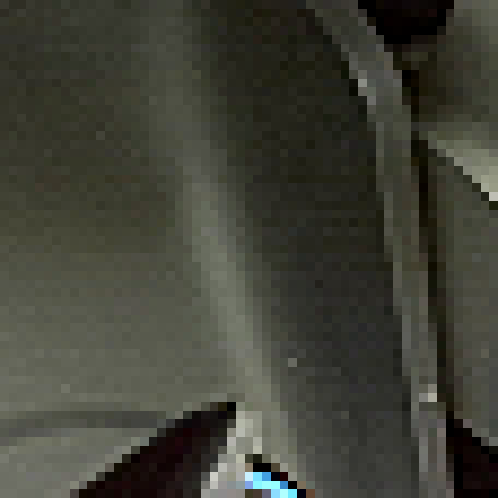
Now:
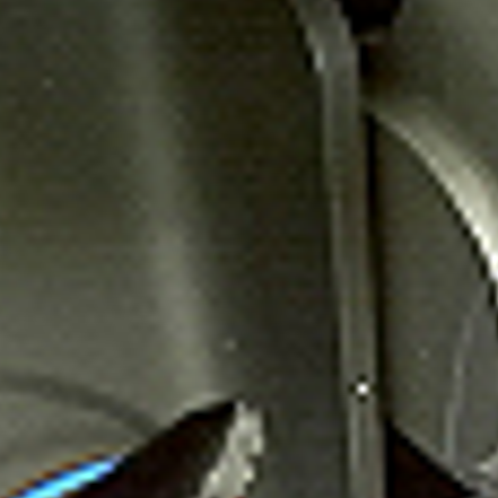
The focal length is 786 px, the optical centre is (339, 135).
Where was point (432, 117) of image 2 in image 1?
[482, 139]
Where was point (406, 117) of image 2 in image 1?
[456, 141]
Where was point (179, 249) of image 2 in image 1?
[236, 275]
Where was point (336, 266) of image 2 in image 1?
[394, 284]
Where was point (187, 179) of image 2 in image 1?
[239, 209]
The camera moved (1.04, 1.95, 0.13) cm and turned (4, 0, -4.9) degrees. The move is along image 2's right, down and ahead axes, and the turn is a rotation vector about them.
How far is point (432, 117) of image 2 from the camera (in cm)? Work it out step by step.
Same point in image 1: (482, 139)
Lens distortion: small
With the camera's turn undone = (482, 139) rotated by (-4, 0, 4.9) degrees = (479, 206)
Disparity in y = 206 - 117 = 89 px
Pixels from centre = 206 - 135 = 71 px
Depth = (focal length * move down - pixels from centre * move ahead) / disparity = (786 * 1.95 - 71 * 0.13) / 89 = (1532.7 - 9.23) / 89 = 1523.47 / 89 = 17.1 cm
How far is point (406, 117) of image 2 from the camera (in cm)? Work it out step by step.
Same point in image 1: (456, 141)
Lens distortion: small
With the camera's turn undone = (456, 141) rotated by (-4, 0, 4.9) degrees = (453, 206)
Disparity in y = 206 - 117 = 89 px
Pixels from centre = 206 - 135 = 71 px
Depth = (focal length * move down - pixels from centre * move ahead) / disparity = (786 * 1.95 - 71 * 0.13) / 89 = (1532.7 - 9.23) / 89 = 1523.47 / 89 = 17.1 cm
